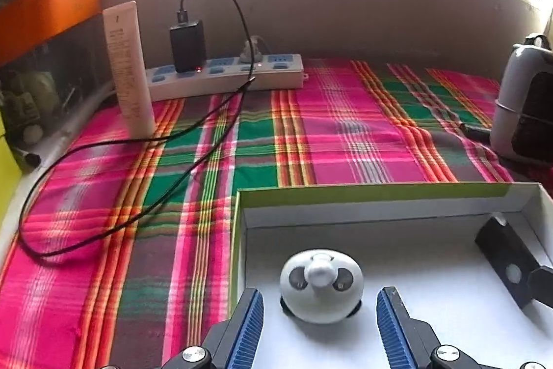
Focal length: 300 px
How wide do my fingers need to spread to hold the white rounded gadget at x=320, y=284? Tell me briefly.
Best guess: 4.5cm.
